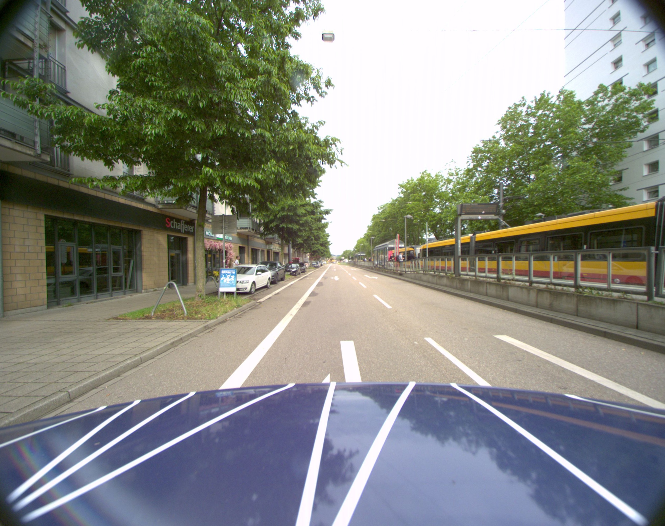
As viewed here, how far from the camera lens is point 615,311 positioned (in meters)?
4.35

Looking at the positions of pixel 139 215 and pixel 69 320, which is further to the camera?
pixel 139 215

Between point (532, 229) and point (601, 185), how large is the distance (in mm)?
23394

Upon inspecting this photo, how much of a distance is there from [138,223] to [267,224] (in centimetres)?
1257

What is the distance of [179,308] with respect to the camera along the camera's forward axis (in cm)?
770

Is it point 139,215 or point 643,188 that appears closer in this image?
point 139,215

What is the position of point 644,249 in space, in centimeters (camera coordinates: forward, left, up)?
(833, -1115, 48)

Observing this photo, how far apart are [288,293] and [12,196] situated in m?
9.64

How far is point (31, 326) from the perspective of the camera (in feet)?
19.7

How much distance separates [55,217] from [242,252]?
640 inches

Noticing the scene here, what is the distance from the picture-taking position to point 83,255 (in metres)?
15.0

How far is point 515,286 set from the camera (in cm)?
693

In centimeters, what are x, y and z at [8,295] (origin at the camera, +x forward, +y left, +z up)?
(650, 893, -90)

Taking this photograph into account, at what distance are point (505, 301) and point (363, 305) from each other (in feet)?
14.9

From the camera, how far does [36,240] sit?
23.4 feet

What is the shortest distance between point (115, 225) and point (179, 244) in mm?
5527

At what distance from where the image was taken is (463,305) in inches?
320

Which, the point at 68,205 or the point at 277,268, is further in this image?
the point at 277,268

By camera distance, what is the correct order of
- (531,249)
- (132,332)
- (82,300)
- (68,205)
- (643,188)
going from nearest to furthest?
(132,332)
(68,205)
(82,300)
(531,249)
(643,188)

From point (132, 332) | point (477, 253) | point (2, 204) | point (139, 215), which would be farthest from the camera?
point (477, 253)

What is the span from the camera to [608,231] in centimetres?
941

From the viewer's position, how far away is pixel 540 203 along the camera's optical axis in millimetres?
25583

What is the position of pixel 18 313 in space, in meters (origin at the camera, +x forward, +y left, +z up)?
(6.69, 8.91, -1.43)
